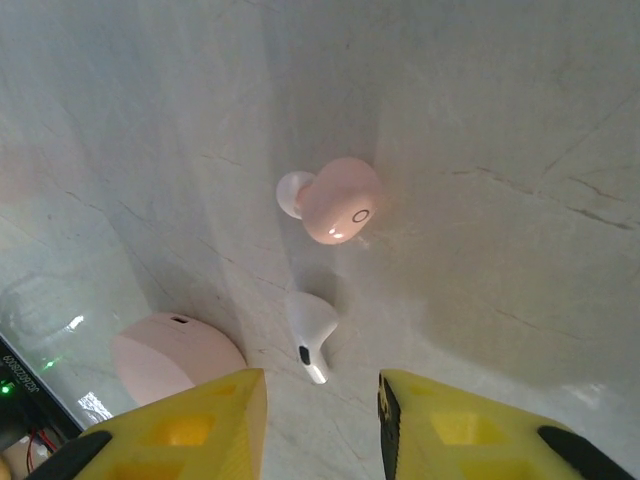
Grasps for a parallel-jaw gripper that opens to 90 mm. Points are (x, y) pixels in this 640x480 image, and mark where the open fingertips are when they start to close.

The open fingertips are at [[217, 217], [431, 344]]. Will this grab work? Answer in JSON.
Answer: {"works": false, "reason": "misses"}

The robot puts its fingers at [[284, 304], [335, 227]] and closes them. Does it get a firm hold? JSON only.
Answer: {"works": false, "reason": "finger_hits_object"}

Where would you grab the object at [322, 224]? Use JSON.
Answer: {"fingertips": [[308, 252], [367, 104]]}

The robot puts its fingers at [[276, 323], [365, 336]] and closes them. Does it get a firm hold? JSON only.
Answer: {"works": true}

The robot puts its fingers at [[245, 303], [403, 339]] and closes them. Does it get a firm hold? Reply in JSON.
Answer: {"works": true}

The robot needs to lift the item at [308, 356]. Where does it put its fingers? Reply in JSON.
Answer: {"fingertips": [[276, 325], [368, 337]]}

